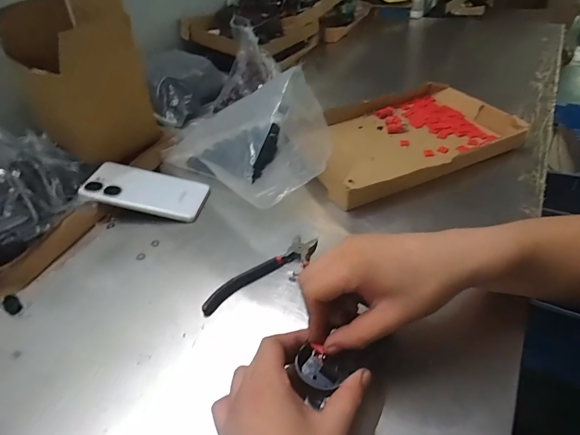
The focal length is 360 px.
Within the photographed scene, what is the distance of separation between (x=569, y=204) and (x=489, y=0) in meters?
1.509

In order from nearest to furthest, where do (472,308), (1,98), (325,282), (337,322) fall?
(325,282), (337,322), (472,308), (1,98)

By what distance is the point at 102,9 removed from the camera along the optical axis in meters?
0.497

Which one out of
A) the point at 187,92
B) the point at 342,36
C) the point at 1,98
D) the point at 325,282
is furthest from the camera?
the point at 342,36

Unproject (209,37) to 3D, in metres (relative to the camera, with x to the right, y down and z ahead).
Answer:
(-0.185, -0.415, 0.828)

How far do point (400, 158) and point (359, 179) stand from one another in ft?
0.297

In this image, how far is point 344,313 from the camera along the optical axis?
11.99 inches

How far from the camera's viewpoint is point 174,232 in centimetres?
50.0

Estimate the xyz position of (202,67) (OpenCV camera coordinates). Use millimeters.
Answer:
(-175, -300, 719)

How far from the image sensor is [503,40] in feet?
3.715

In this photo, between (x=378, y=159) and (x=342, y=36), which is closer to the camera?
(x=378, y=159)

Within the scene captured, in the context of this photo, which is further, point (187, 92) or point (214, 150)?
point (187, 92)

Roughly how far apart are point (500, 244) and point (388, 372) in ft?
0.546

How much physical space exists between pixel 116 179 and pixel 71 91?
17.9 centimetres

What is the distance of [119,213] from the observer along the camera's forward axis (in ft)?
1.641

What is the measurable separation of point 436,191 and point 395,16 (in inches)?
36.48

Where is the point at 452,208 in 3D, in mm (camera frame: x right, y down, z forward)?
(210, -11, 464)

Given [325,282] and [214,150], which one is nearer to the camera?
[325,282]

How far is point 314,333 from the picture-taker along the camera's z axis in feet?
0.964

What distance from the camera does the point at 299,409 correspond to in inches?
9.32

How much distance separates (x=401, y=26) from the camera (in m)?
1.140

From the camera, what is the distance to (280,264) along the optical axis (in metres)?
0.413

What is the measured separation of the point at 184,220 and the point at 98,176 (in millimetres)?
154
